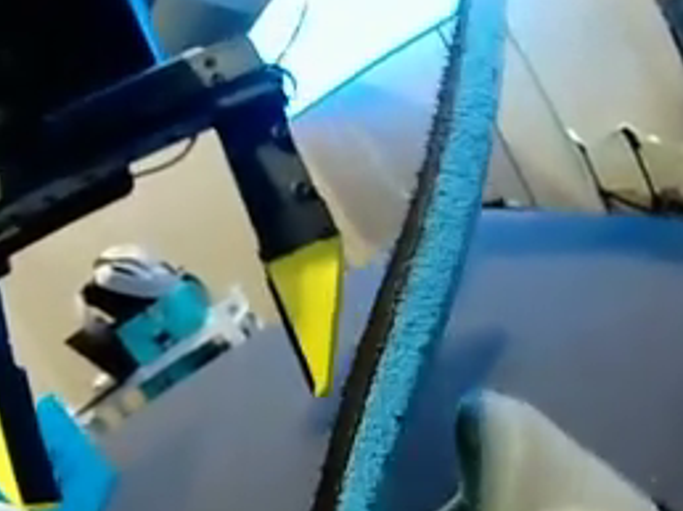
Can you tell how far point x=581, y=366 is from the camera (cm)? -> 31cm.
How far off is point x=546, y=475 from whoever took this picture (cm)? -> Looks like 9cm.
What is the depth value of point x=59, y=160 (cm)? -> It's 16cm away.
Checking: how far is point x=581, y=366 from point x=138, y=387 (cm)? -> Looks like 187cm.
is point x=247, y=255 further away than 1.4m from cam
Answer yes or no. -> Yes
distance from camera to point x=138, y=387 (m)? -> It's 1.91m away.
